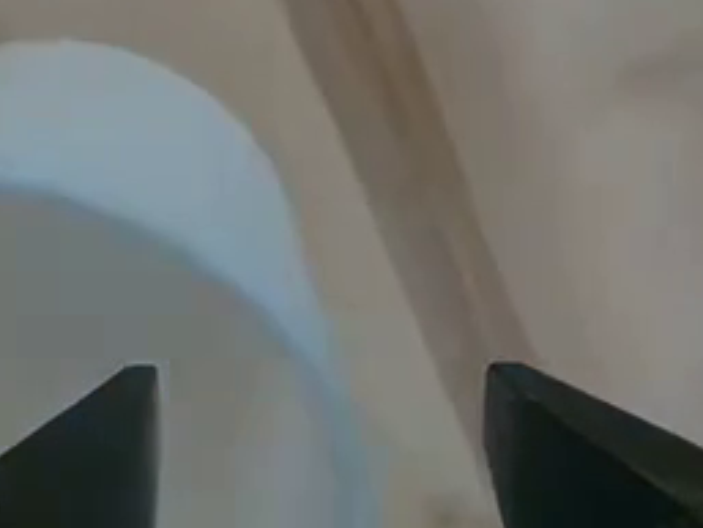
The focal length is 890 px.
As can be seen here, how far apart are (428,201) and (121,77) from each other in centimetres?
6.6

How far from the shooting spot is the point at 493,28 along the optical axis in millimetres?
171

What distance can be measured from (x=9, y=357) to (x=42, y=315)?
1.2cm

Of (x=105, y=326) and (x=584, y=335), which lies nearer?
(x=105, y=326)

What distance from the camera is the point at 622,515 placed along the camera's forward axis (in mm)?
80

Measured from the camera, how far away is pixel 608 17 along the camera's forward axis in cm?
17.3

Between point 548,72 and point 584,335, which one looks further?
point 584,335

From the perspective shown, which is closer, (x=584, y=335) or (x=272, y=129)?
(x=272, y=129)

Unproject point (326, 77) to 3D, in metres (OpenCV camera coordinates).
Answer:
(-0.005, -0.036, 0.170)

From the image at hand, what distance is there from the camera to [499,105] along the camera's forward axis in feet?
0.581

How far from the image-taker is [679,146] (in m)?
0.186

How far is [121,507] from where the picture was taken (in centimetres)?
8.6

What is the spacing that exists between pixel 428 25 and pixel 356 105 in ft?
0.065

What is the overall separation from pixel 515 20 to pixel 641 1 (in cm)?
2.4

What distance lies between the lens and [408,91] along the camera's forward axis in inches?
6.83

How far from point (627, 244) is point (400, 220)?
0.159ft

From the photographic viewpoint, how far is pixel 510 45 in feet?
0.567

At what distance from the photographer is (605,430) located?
8.7 cm

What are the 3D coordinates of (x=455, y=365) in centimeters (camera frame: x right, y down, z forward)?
(2.2, 2.2, 19.9)

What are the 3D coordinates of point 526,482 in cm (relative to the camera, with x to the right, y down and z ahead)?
(1.8, 2.4, 9.9)
